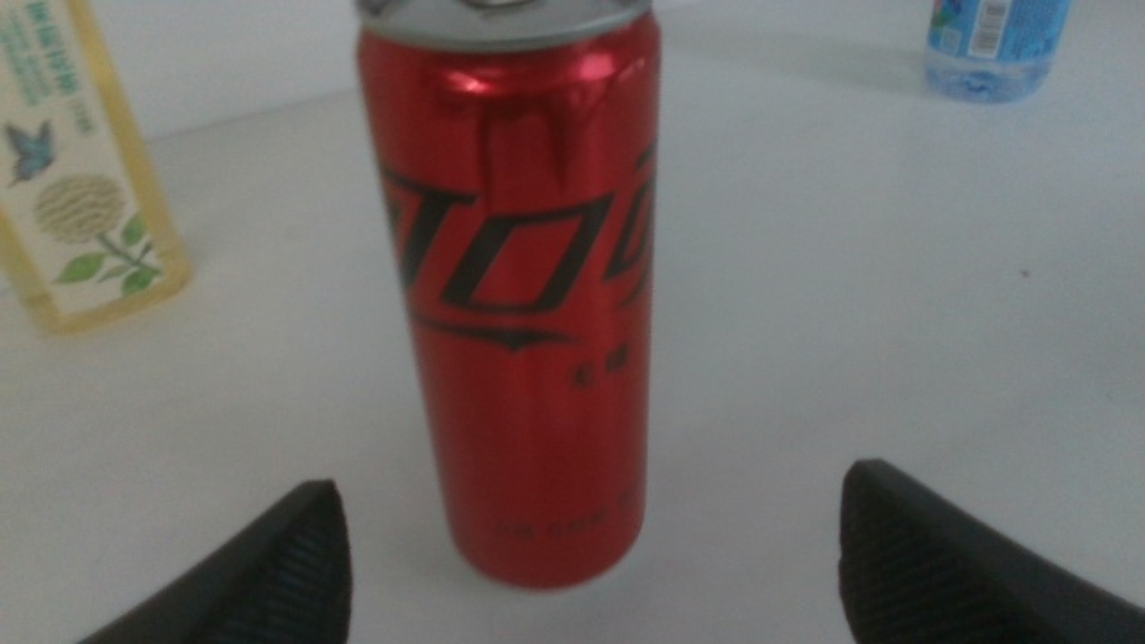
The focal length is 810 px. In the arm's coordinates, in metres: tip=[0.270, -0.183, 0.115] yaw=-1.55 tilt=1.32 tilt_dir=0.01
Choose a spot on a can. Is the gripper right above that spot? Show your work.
Can: at (510, 285)
Spot straight below the gripper: below the image
Offset right in the image ≈ -0.015 m
Offset up in the image ≈ 0.050 m
Image right, in the arm's axes = (cos(yaw), sin(yaw)) = (cos(-1.55), sin(-1.55)) = (0.021, -1.000)
Image up, in the arm's axes = (-sin(yaw), cos(yaw)) = (1.000, 0.021)
Move = offset right × image right + offset up × image up = -0.015 × (0.021, -1.000) + 0.050 × (1.000, 0.021) = (0.050, 0.016) m
New position = tip + move = (0.270, -0.183) + (0.050, 0.016) = (0.320, -0.167) m
Distance to move = √(0.050² + 0.016²) = 0.052 m
Lined up (within 0.02 m)? 0.052 ≥ 0.02, so no
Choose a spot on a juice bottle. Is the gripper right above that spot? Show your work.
Juice bottle: at (74, 170)
Spot straight below the gripper: below the image
Offset right in the image ≈ -0.178 m
Offset up in the image ≈ 0.188 m
Image right, in the arm's axes = (cos(yaw), sin(yaw)) = (cos(-1.55), sin(-1.55)) = (0.021, -1.000)
Image up, in the arm's axes = (-sin(yaw), cos(yaw)) = (1.000, 0.021)
Move = offset right × image right + offset up × image up = -0.178 × (0.021, -1.000) + 0.188 × (1.000, 0.021) = (0.184, 0.182) m
New position = tip + move = (0.270, -0.183) + (0.184, 0.182) = (0.454, -0.001) m
Distance to move = √(0.184² + 0.182²) = 0.259 m
Lined up (within 0.02 m)? 0.259 ≥ 0.02, so no
